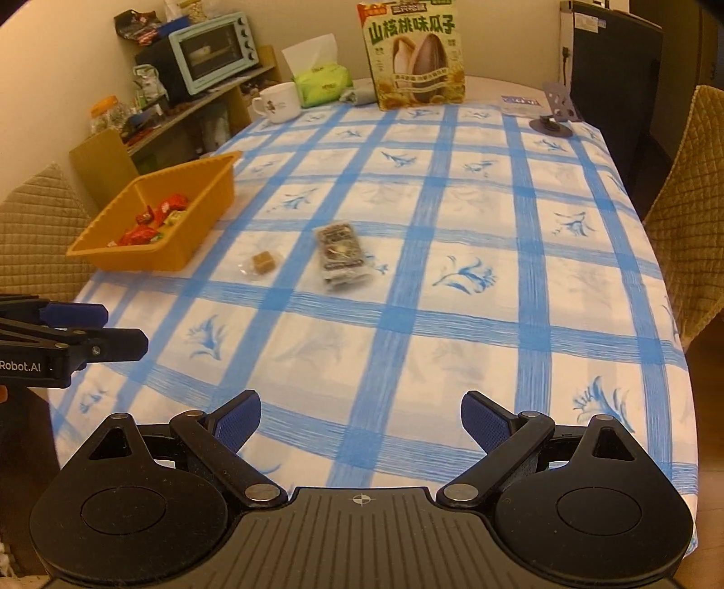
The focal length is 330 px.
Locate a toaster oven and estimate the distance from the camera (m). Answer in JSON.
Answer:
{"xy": [210, 50], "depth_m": 0.982}

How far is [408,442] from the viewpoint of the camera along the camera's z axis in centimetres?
22.1

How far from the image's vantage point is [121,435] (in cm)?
6.9

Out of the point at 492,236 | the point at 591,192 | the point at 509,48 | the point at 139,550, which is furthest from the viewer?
the point at 509,48

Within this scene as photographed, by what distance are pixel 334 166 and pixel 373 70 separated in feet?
0.89

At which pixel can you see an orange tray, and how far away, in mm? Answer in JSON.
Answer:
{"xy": [202, 230], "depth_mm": 405}

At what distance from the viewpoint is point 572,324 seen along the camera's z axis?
0.25m

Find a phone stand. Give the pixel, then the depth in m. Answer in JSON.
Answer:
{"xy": [555, 114], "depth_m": 0.444}

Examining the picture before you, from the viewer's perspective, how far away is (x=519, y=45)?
85.5 cm

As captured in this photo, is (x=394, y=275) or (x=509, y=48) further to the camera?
(x=509, y=48)

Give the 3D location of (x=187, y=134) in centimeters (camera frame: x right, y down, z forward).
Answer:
(-84.0, -86.5, 131.5)

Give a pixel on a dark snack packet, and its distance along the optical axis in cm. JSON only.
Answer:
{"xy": [340, 254], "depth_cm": 31.8}

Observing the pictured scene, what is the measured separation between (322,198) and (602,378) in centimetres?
38.0

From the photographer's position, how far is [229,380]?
275 millimetres

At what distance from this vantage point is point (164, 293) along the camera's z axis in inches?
14.36

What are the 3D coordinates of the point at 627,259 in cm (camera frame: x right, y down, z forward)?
(29.2, -5.9, 28.3)

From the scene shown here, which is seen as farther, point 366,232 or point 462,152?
point 462,152

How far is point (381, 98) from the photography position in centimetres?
59.9

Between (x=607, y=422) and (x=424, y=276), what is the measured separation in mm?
249

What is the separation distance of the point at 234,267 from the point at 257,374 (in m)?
0.15

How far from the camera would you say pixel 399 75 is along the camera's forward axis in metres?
0.55
